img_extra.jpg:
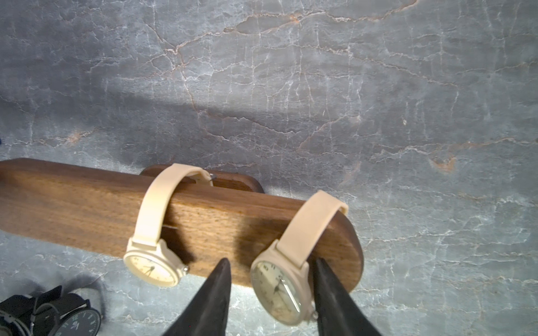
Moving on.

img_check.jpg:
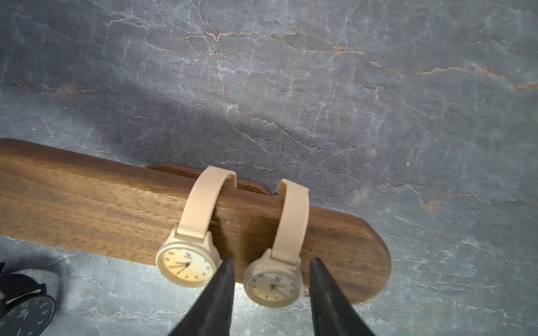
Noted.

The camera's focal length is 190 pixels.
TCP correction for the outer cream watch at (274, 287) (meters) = right 0.001; down 0.013
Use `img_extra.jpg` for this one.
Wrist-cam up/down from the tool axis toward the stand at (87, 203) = up
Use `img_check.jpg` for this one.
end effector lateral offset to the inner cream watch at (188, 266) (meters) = left 0.043
